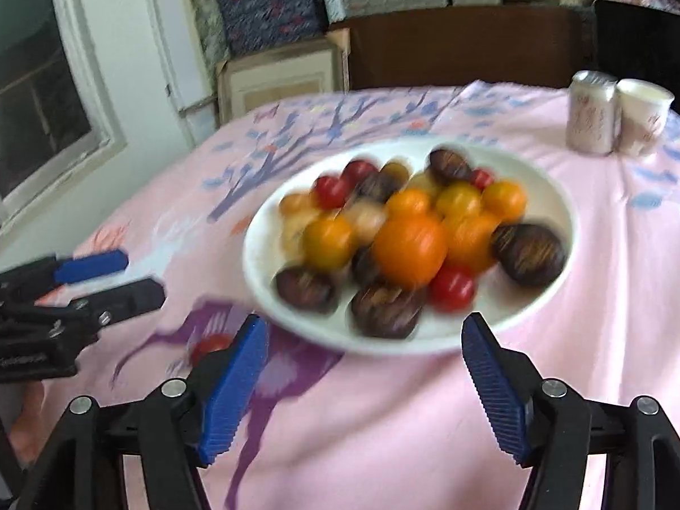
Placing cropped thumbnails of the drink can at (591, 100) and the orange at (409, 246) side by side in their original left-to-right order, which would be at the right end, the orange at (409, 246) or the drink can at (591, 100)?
the drink can
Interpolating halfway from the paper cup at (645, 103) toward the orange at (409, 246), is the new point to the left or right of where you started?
left
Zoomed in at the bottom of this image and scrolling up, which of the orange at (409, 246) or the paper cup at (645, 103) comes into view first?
the orange
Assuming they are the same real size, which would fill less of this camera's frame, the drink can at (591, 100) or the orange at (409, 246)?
the drink can
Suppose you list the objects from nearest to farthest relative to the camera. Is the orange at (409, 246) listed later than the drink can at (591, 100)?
no
